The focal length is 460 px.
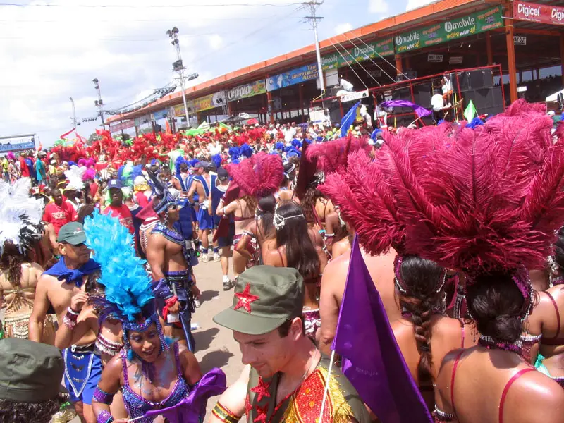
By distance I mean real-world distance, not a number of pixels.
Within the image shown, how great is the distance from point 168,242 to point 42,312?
129 centimetres

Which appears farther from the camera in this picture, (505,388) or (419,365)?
(419,365)

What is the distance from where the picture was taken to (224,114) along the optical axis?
40.6 meters

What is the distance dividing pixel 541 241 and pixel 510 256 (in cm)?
13

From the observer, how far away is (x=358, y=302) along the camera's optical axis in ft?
6.18

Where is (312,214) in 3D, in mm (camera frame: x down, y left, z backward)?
(36, -350, -5203)

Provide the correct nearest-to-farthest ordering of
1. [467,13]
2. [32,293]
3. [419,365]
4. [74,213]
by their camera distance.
1. [419,365]
2. [32,293]
3. [74,213]
4. [467,13]

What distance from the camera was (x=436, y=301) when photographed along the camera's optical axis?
214 cm

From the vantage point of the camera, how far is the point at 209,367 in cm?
511

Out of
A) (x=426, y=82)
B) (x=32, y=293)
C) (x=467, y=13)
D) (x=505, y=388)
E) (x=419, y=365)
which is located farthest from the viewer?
(x=467, y=13)

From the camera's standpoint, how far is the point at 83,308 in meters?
3.33

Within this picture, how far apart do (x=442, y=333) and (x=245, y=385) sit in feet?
3.02

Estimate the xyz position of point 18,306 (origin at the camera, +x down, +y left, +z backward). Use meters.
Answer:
(0.82, 2.29, -3.96)

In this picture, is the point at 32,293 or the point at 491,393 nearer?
the point at 491,393

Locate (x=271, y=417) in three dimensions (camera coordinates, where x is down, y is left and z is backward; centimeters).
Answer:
(80, 4, -178)

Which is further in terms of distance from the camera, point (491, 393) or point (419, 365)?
point (419, 365)

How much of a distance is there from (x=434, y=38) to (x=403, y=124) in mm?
6114

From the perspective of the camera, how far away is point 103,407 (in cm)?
273

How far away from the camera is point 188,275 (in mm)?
4742

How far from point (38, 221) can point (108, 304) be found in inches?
87.6

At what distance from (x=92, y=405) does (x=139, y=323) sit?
0.83 m

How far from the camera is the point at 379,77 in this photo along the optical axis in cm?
2738

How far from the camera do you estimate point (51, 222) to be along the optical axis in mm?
7387
